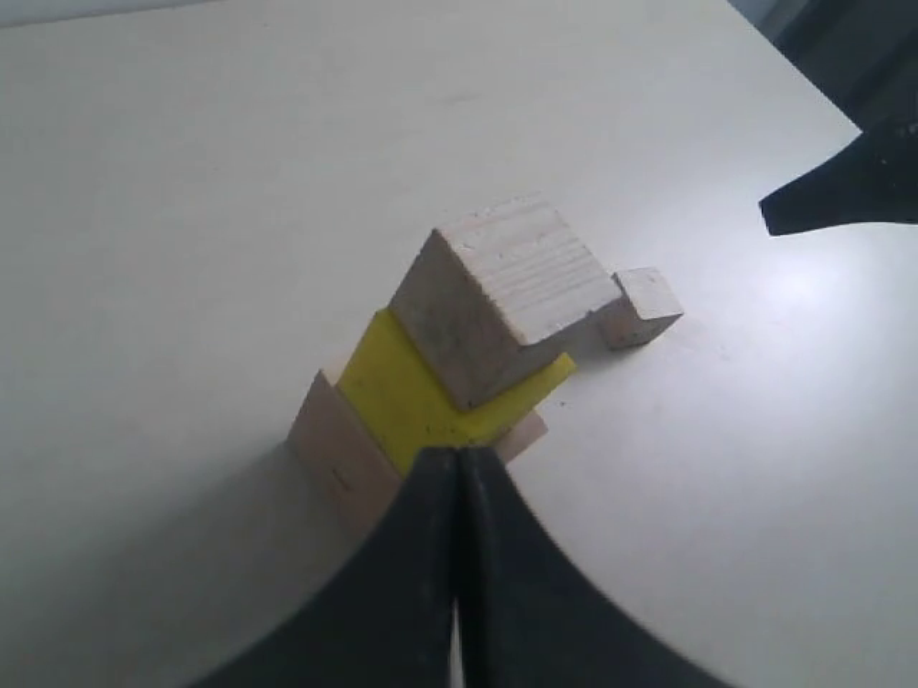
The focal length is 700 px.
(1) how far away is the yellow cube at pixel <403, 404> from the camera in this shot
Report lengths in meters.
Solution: 0.268 meters.
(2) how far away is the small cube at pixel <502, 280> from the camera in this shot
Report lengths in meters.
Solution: 0.221 meters.
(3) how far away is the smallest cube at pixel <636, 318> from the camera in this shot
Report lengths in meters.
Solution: 0.449 meters.
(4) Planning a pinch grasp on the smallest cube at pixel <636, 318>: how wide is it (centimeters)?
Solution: 5.1 centimeters.
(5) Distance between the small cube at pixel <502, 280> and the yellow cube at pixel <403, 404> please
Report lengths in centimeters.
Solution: 7.3 centimeters.
